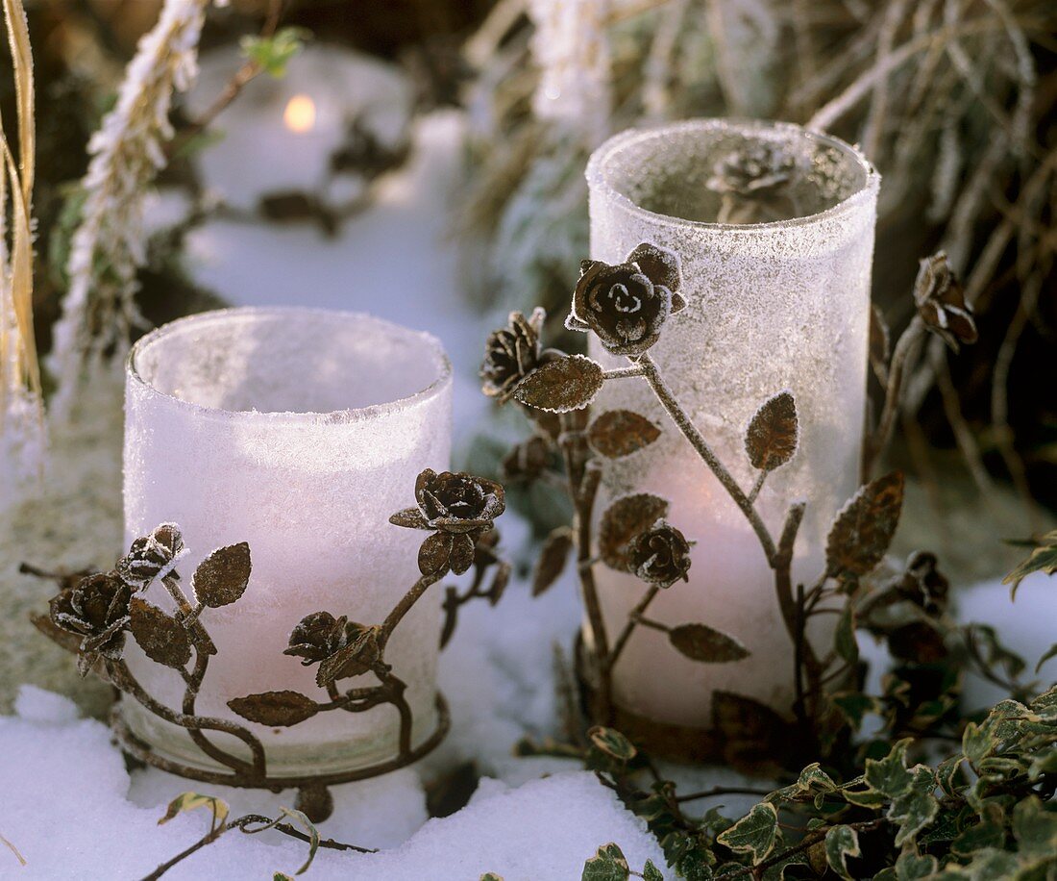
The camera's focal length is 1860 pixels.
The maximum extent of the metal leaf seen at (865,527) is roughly 34 mm.
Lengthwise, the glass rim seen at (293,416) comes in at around 92 mm.
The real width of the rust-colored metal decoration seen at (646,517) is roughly 138 mm.
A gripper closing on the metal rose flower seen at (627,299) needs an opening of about 31 mm.
